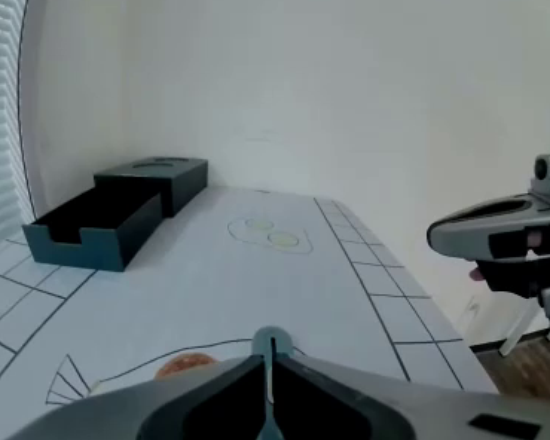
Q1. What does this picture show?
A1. A robot gripper's view over a white table marked with black lines, with a dark open container and a similar dark box at the left, a teal object by the gripper's jaws, and part of a grey and black device at the right.

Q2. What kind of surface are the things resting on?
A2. A white tabletop with black lines drawn on it

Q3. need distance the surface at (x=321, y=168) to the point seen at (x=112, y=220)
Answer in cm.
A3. About 44.6 cm

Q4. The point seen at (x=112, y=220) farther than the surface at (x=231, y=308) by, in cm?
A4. About 12.6 cm

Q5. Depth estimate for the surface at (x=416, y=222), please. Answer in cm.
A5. About 57.9 cm

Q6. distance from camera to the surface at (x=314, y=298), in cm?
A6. About 20.7 cm

